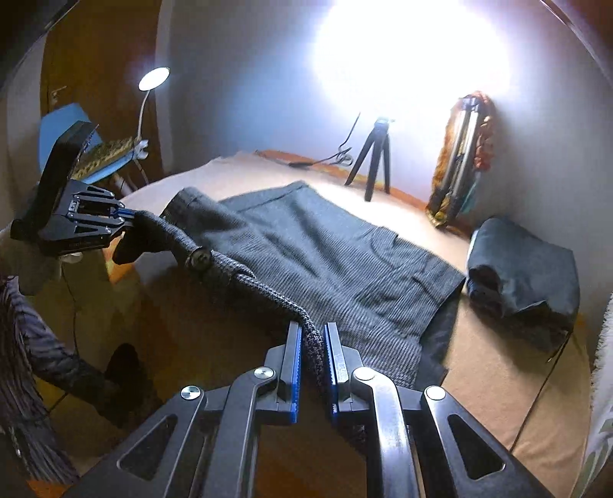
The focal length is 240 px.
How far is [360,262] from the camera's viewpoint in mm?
301

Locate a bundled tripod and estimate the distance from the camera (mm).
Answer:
[459,164], 394 mm

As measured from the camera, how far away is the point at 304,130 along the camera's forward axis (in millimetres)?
667

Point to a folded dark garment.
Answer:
(525, 276)

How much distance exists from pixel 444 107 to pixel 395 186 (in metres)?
0.259

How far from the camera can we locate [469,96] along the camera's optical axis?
0.309 metres

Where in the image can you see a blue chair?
(64,122)

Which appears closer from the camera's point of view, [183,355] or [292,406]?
[292,406]

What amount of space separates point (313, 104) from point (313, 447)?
30.70 inches

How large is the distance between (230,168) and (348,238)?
44.1cm

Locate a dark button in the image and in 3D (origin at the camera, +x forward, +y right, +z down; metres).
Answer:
[198,259], at (0.139, -0.071, -0.003)

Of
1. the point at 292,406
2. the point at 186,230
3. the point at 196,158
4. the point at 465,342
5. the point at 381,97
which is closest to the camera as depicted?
the point at 292,406

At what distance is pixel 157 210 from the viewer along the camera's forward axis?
40.9cm

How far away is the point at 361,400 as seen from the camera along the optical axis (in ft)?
0.218

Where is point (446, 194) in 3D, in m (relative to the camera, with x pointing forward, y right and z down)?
(0.445, 0.307, -0.159)

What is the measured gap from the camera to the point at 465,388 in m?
0.197

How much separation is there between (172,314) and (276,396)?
22.5 centimetres

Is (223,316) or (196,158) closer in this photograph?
(223,316)

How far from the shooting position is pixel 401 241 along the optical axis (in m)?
0.356

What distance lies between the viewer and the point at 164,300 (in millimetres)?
246

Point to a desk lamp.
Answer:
[153,78]

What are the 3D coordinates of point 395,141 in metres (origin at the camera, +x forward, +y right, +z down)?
(0.514, 0.220, -0.316)
